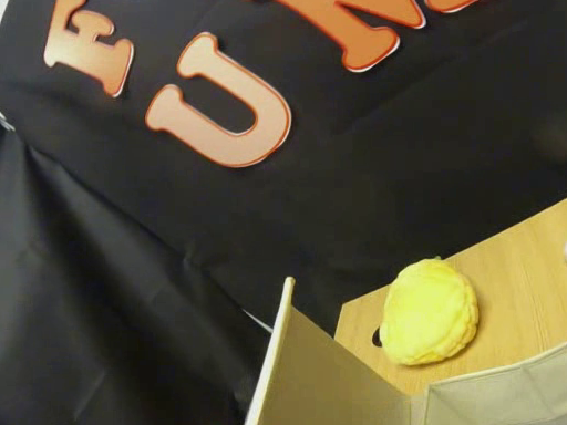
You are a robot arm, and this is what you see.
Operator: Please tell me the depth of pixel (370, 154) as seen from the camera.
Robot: 718 millimetres.
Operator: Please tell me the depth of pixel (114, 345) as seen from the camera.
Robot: 738 millimetres.
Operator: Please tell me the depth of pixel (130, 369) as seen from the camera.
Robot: 724 millimetres.
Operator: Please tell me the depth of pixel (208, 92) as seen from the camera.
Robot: 745 millimetres.
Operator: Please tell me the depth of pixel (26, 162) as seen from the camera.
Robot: 888 millimetres.
